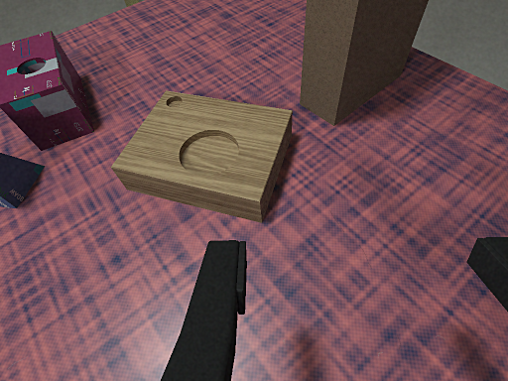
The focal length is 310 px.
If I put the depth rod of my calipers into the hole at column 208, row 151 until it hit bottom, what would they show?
approximately 0.006 m
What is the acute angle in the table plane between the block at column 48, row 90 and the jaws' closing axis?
approximately 64°
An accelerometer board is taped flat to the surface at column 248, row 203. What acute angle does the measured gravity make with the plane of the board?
approximately 1°
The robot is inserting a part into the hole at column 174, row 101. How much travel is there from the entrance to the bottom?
approximately 0.005 m
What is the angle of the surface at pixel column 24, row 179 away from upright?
approximately 0°
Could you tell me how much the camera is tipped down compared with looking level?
approximately 55°
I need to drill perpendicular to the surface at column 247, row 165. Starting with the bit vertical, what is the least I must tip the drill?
approximately 0°
